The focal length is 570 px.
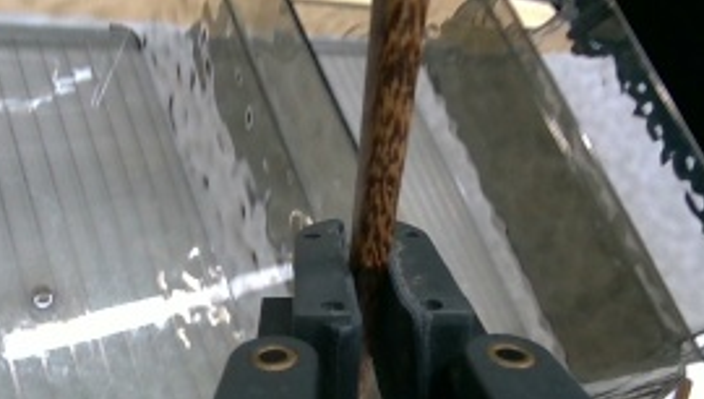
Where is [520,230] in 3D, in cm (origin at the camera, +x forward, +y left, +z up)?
(35.7, -10.3, -2.0)

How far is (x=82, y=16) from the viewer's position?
25.7 cm

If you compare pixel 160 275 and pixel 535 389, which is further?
pixel 160 275

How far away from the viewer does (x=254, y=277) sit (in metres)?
0.228

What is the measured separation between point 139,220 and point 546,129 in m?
0.231

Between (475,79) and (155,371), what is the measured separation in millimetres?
265

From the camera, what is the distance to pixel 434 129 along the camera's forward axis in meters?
0.386

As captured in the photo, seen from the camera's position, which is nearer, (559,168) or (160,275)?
(160,275)

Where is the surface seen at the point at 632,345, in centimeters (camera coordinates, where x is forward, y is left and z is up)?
(30.6, -14.8, -7.8)

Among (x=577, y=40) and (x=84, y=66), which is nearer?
(x=84, y=66)

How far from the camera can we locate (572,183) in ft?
1.074

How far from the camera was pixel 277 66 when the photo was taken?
0.801 ft

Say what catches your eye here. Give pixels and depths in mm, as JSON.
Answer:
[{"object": "speckled brown held chopstick", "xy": [389, 110], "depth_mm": 79}]

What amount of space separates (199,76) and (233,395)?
20.2cm

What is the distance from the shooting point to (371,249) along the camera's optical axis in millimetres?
91

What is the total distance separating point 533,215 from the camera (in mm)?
348

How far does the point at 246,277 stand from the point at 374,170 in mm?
160

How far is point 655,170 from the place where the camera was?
45.3 centimetres
